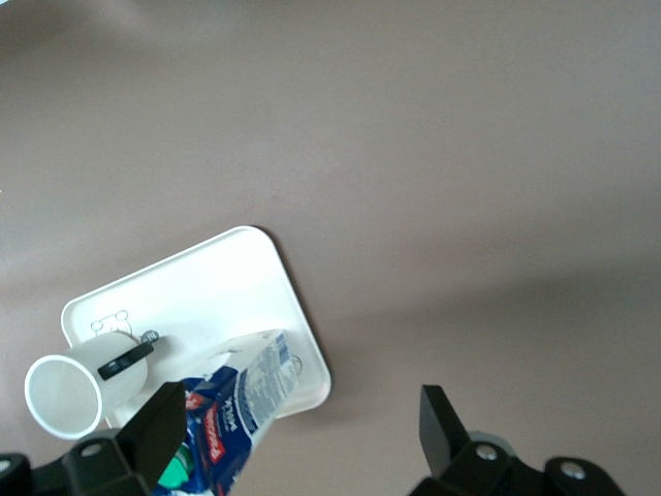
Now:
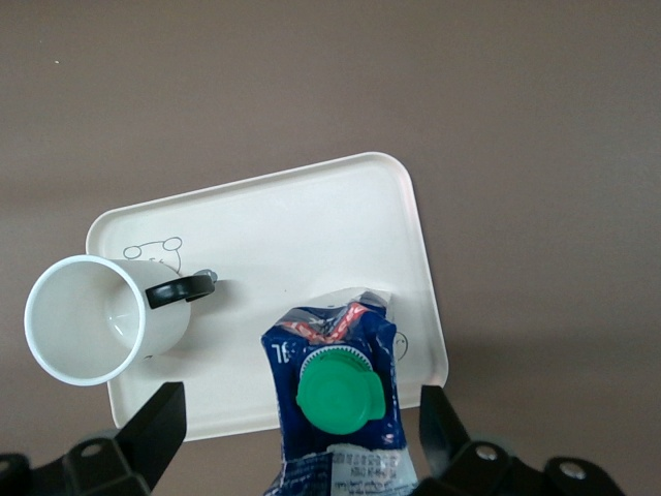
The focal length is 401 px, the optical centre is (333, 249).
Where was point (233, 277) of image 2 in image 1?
[170, 333]
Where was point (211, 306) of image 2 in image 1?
[160, 355]
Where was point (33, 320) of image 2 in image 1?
[34, 402]
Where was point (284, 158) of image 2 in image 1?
[180, 238]
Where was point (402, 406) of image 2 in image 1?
[306, 406]
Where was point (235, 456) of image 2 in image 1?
hidden
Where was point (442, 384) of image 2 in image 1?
[329, 388]
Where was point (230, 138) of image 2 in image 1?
[138, 230]
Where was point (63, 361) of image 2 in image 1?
[63, 421]
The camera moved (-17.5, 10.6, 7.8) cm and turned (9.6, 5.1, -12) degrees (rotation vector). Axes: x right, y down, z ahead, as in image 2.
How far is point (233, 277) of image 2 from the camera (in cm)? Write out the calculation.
Match in image 1: (170, 333)
Lens distortion: small
With the camera's turn undone = (170, 333) rotated by (-9.6, -5.1, 12) degrees = (96, 368)
Shift in x = 96 - 233 = -137 px
Pixels from centre = 96 - 333 = -237 px
Depth = (focal length * move right - pixels from centre * move ahead) / shift = (401 * (-17.5) - (-237) * 7.8) / (-137) = (-7017.5 - (-1848.6)) / (-137) = -5168.9 / (-137) = 37.7 cm
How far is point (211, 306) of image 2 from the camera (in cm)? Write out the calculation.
Match in image 1: (160, 355)
Lens distortion: small
With the camera's turn undone = (160, 355) rotated by (-9.6, -5.1, 12) degrees = (77, 390)
Shift in x = 77 - 211 = -134 px
Pixels from centre = 77 - 333 = -256 px
Depth = (focal length * move right - pixels from centre * move ahead) / shift = (401 * (-17.5) - (-256) * 7.8) / (-134) = (-7017.5 - (-1996.8)) / (-134) = -5020.7 / (-134) = 37.5 cm
